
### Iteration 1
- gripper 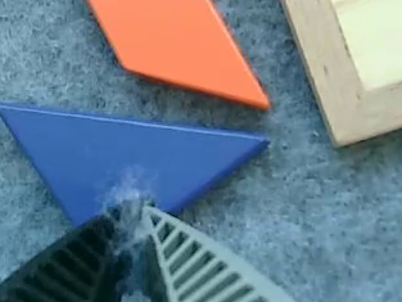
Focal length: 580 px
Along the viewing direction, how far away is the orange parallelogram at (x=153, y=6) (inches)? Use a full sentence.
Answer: The range from the camera to the orange parallelogram at (x=153, y=6) is 5.2 in.
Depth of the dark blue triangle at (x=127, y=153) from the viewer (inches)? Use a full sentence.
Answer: In camera coordinates, the dark blue triangle at (x=127, y=153) has a depth of 5.2 in.
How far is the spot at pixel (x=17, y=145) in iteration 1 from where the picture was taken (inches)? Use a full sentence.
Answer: From where the picture was taken, the spot at pixel (x=17, y=145) in iteration 1 is about 5.7 in away.
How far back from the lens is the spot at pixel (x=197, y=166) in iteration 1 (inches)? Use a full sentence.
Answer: Along the camera's viewing axis, the spot at pixel (x=197, y=166) in iteration 1 is 5.1 in out.

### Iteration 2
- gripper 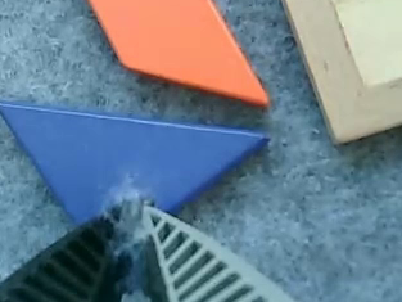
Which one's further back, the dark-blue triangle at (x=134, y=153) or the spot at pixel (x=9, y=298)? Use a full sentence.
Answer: Of the dark-blue triangle at (x=134, y=153) and the spot at pixel (x=9, y=298), the one sitting further away is the dark-blue triangle at (x=134, y=153).
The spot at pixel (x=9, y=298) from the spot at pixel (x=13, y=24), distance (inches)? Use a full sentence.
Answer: Taking depth into account, the spot at pixel (x=9, y=298) and the spot at pixel (x=13, y=24) are 3.1 in apart.
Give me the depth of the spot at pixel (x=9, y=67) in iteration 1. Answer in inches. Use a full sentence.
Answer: The spot at pixel (x=9, y=67) in iteration 1 lies at roughly 5.8 in from the camera.

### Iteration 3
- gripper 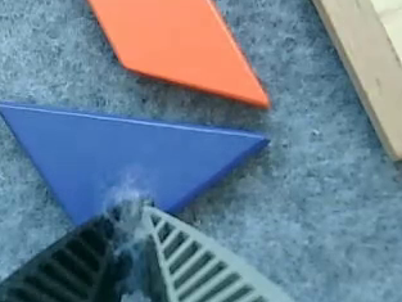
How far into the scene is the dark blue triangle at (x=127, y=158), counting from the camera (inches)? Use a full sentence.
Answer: The dark blue triangle at (x=127, y=158) appears at a camera distance of 5.2 in.
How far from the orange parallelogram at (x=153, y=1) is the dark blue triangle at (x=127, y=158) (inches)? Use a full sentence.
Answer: A string stretched from the dark blue triangle at (x=127, y=158) to the orange parallelogram at (x=153, y=1) would measure 1.5 in.

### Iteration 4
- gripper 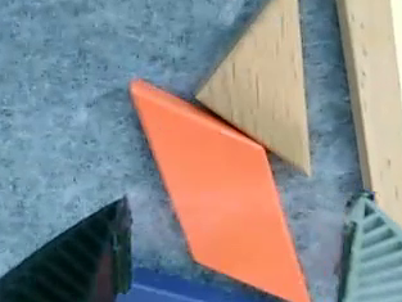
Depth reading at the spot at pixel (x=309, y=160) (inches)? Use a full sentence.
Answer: The camera is separated from the spot at pixel (x=309, y=160) by 5.5 in.
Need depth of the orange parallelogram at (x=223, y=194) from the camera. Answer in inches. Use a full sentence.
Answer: The estimated depth of the orange parallelogram at (x=223, y=194) from the camera is 5.5 in.
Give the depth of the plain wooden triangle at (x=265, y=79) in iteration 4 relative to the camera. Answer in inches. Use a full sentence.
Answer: Looking through the camera, the plain wooden triangle at (x=265, y=79) in iteration 4 is about 5.1 in away.
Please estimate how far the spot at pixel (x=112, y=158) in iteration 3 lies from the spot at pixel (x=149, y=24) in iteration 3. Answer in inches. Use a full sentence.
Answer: A straight line from the spot at pixel (x=112, y=158) in iteration 3 to the spot at pixel (x=149, y=24) in iteration 3 would be 1.3 in long.
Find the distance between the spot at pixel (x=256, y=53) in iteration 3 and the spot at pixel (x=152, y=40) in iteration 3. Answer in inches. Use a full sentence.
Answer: The actual distance between the spot at pixel (x=256, y=53) in iteration 3 and the spot at pixel (x=152, y=40) in iteration 3 is close to 1.0 in.
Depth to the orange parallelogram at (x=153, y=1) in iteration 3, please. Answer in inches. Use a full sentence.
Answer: The distance between the lens and the orange parallelogram at (x=153, y=1) in iteration 3 is 5.3 in.
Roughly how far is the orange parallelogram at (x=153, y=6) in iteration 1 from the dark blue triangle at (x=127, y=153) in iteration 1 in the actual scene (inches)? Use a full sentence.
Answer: From the orange parallelogram at (x=153, y=6) in iteration 1 to the dark blue triangle at (x=127, y=153) in iteration 1 it is 1.4 in.
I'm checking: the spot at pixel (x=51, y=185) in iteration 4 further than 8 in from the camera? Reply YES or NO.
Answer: NO
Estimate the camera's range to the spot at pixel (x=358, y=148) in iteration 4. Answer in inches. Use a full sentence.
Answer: The estimated depth of the spot at pixel (x=358, y=148) in iteration 4 from the camera is 5.6 in.
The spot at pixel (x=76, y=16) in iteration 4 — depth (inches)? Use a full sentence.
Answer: The depth at the spot at pixel (x=76, y=16) in iteration 4 is 5.2 in.
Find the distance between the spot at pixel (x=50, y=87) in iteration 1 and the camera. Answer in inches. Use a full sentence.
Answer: From the lens, the spot at pixel (x=50, y=87) in iteration 1 is about 5.7 in away.
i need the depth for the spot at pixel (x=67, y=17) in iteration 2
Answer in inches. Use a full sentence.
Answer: The depth at the spot at pixel (x=67, y=17) in iteration 2 is 5.7 in.
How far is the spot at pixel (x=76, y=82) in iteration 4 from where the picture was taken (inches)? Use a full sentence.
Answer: The spot at pixel (x=76, y=82) in iteration 4 has a depth from the camera of 5.4 in.
